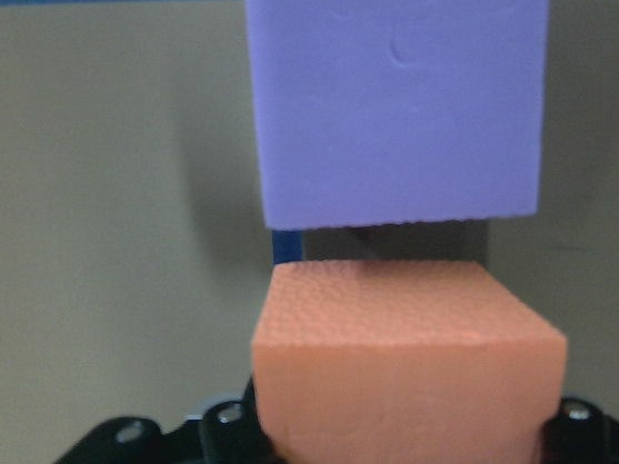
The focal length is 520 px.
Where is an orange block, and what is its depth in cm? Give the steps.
Position in the image: (408, 379)
Edge pixels: (255, 381), (561, 381)
Apparent span = 561 - 255 = 306 px
Real span ≈ 5.7 cm
Distance = focal length · real span / apparent span = 520 · 5.7 / 306 = 9.7 cm
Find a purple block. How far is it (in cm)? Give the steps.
Position in the image: (398, 77)
Edge pixels: (255, 99), (542, 99)
Apparent span = 542 - 255 = 287 px
Real span ≈ 5.8 cm
Distance = focal length · real span / apparent span = 520 · 5.8 / 287 = 10.5 cm
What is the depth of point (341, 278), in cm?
12.9
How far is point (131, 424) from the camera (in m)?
0.103
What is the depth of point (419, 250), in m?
0.178
